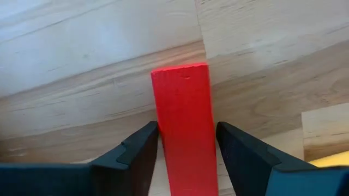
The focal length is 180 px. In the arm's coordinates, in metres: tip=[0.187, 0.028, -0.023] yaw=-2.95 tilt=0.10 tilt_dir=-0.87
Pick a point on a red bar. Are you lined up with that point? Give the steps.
Red bar: pixel (182, 98)
Where the gripper would land: (192, 130)
Gap right in the picture ≈ -0.006 m
Gap up in the picture ≈ 0.026 m
Picture right, in the arm's axes = (cos(yaw), sin(yaw)) = (cos(-2.95), sin(-2.95)) = (-0.982, -0.190)
Picture up, in the arm's axes = (-sin(yaw), cos(yaw)) = (0.190, -0.982)
Move = gap right · picture right + gap up · picture up = -0.006 · (-0.982, -0.190) + 0.026 · (0.190, -0.982) = (0.011, -0.024) m
Goal = tip + move = (0.187, 0.028) + (0.011, -0.024) = (0.198, 0.004) m
Distance to move = √(0.011² + (-0.024)²) = 0.026 m
Lined up (within 0.02 m)? 0.026 ≥ 0.02, so no
